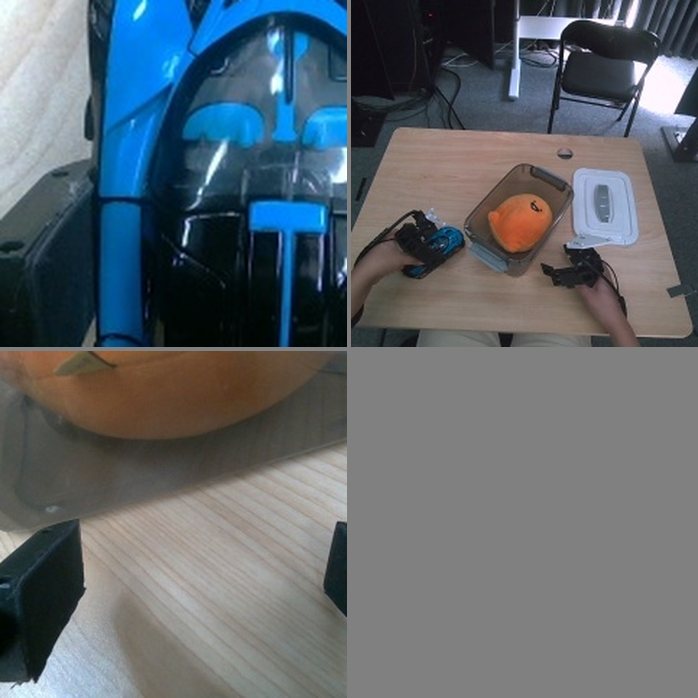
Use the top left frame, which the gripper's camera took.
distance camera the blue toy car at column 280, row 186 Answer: The blue toy car at column 280, row 186 is at a depth of 0.072 m.
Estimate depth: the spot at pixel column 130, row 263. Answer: In this image, the depth of the spot at pixel column 130, row 263 is roughly 0.080 m.
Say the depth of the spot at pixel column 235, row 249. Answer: The photo places the spot at pixel column 235, row 249 at a depth of 0.072 m.
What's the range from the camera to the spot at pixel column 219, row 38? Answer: The camera is separated from the spot at pixel column 219, row 38 by 0.078 m.
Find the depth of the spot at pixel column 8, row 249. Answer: From where the picture was taken, the spot at pixel column 8, row 249 is about 0.069 m away.
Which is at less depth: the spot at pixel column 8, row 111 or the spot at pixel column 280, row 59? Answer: The nearer to the camera, of the spot at pixel column 8, row 111 and the spot at pixel column 280, row 59, is the spot at pixel column 280, row 59.
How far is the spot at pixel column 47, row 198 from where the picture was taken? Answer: The distance from the camera to the spot at pixel column 47, row 198 is 0.081 m.
